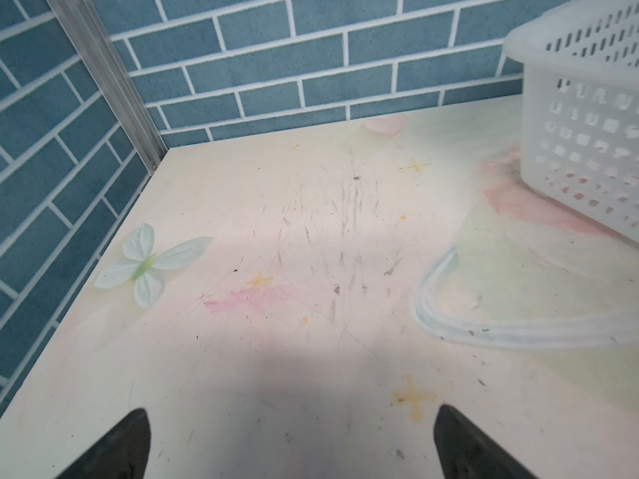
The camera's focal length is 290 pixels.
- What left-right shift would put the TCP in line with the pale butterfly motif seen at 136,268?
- I'd say 15.4cm left.
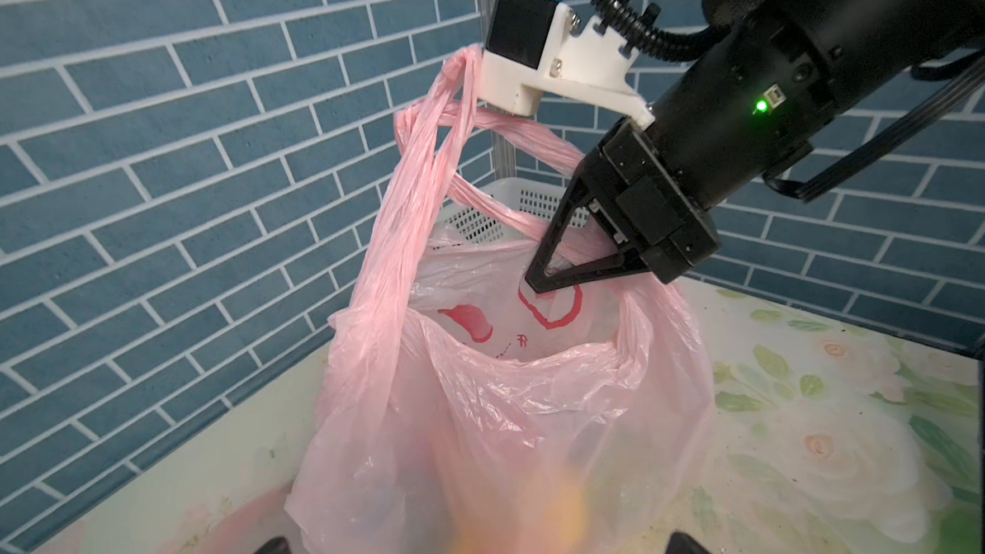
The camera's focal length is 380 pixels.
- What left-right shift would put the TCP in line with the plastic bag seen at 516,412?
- I'd say 2.0cm right.
